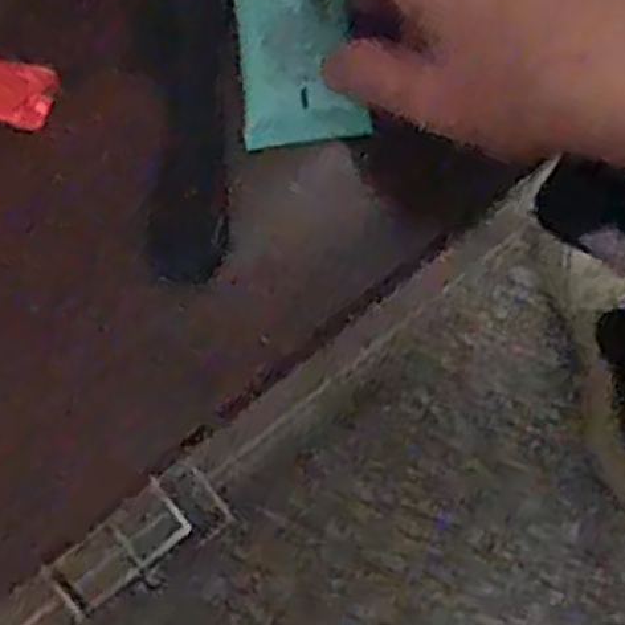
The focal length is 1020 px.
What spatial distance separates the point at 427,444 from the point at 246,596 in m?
0.177

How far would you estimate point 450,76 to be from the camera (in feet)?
0.969

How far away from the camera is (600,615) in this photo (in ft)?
2.578

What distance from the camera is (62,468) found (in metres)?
0.487

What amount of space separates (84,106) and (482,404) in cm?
47.1

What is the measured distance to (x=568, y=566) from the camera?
792 mm

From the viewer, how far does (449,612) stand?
79.3 cm

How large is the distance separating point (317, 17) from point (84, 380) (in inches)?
8.35

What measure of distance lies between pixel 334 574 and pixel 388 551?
0.045m

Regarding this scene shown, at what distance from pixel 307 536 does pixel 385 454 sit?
8.6 cm

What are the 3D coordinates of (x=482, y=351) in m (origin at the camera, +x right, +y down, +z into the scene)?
(0.134, 0.030, 0.805)

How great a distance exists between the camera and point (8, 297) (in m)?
0.462

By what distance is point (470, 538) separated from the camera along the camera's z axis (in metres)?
0.798

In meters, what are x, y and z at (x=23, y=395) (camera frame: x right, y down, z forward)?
(-0.131, 0.037, 0.476)

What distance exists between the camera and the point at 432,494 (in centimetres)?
80.3

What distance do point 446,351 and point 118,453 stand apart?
37.6cm

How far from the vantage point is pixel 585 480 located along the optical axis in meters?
0.798

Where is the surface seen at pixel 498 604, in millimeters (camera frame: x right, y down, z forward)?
(142, 220, 792)
